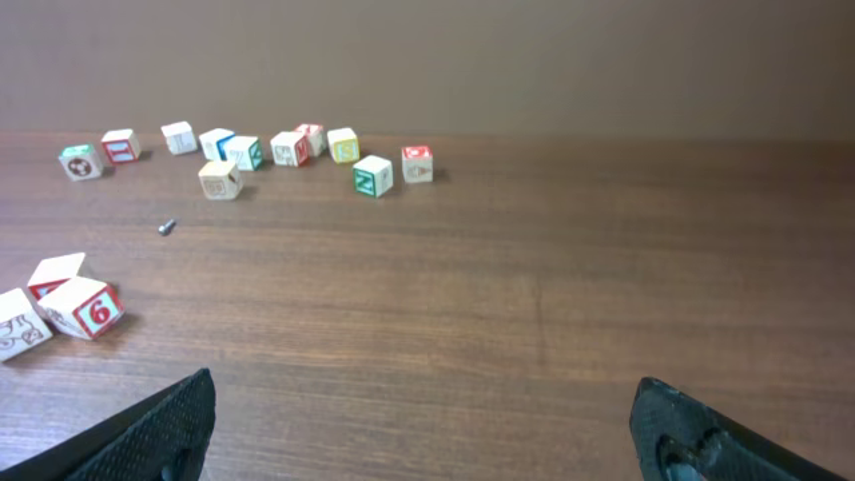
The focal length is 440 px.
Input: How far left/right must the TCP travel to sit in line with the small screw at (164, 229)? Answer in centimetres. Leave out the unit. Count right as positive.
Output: -24.5
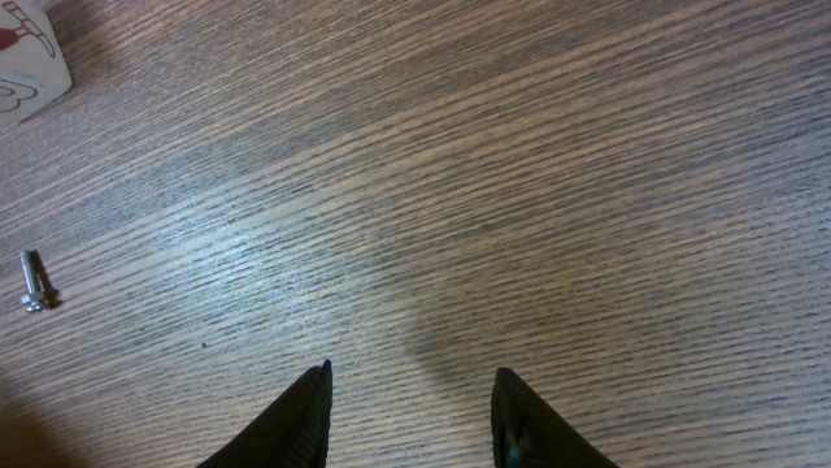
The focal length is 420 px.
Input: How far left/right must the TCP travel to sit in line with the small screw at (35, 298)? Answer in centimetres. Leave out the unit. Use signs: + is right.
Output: -13.3
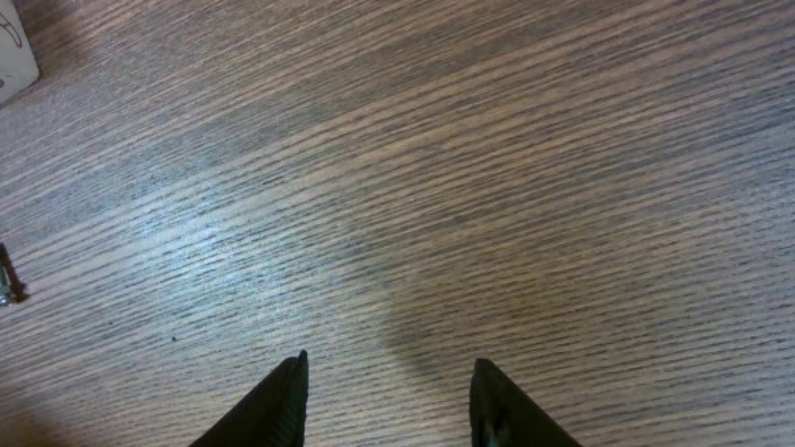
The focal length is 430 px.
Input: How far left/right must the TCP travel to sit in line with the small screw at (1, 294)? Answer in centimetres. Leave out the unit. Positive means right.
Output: -13.7
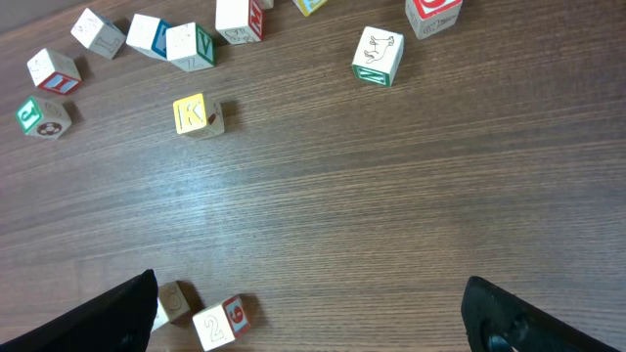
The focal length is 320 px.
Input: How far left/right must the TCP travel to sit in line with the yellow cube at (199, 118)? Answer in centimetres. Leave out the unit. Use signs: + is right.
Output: -9.4
